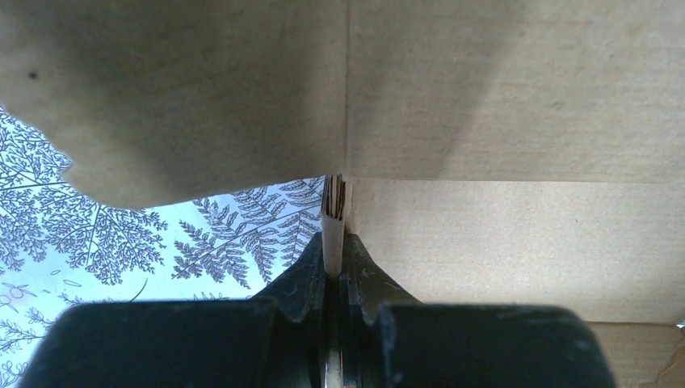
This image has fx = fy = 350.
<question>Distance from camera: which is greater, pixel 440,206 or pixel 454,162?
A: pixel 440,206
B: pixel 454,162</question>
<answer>A</answer>
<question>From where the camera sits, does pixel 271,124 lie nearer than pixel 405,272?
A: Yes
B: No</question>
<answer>A</answer>
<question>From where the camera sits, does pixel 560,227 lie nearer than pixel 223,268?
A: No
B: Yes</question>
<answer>B</answer>
